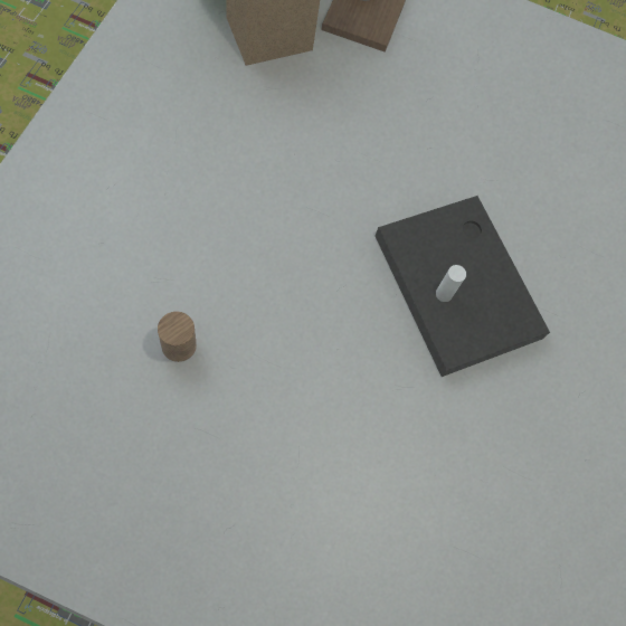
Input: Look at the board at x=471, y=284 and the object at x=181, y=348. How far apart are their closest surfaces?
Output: about 16.7 cm
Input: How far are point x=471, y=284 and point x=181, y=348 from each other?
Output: about 23.2 cm
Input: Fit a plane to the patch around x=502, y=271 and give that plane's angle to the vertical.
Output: about 90°
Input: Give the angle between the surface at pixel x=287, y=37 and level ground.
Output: about 90°
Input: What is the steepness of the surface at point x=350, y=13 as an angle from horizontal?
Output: about 0°
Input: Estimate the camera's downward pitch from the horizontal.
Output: about 67°
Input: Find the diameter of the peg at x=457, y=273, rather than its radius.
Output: about 1.3 cm
